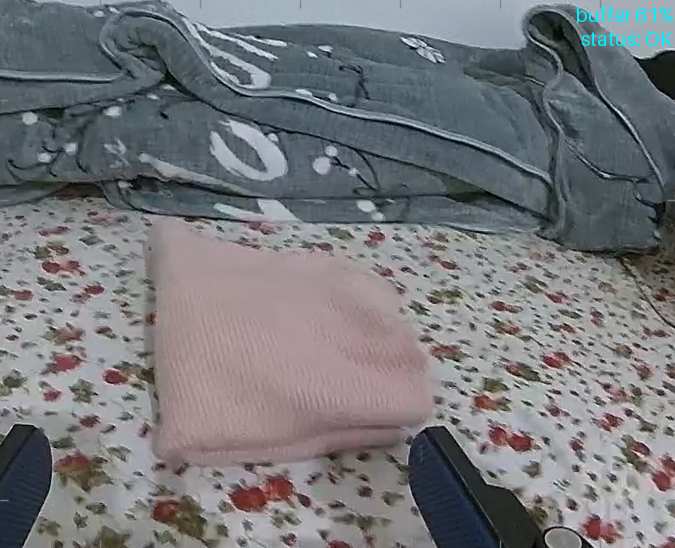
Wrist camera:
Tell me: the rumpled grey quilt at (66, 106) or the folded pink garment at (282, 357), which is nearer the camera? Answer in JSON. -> {"estimate": "folded pink garment"}
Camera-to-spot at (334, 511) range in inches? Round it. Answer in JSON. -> {"estimate_in": 12}
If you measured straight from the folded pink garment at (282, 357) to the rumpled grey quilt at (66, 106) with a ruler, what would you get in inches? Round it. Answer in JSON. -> {"estimate_in": 17}
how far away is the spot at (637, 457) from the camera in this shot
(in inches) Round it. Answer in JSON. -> {"estimate_in": 15}
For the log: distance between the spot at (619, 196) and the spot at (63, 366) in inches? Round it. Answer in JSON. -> {"estimate_in": 30}
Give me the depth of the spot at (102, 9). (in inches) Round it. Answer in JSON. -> {"estimate_in": 25}
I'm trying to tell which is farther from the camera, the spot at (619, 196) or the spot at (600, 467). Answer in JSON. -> {"estimate": "spot at (619, 196)"}
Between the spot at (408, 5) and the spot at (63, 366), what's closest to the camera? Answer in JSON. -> {"estimate": "spot at (63, 366)"}
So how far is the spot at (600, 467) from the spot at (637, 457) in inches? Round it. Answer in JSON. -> {"estimate_in": 2}
